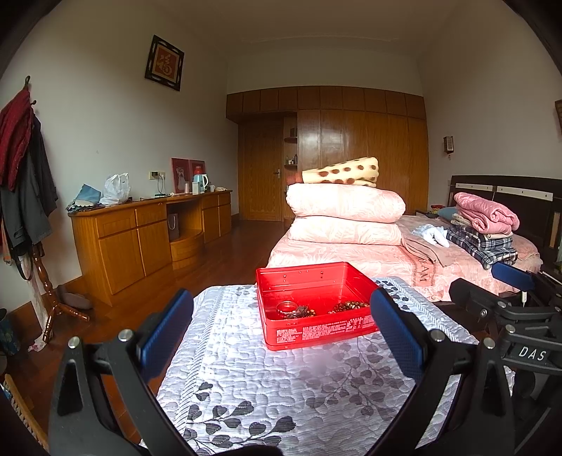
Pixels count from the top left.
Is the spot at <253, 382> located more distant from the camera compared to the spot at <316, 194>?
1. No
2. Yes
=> 1.
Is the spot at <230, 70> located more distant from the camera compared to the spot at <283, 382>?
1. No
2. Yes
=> 2.
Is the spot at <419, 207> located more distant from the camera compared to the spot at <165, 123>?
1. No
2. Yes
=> 2.
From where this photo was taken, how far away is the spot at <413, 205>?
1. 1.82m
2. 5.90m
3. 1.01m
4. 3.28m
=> 4.
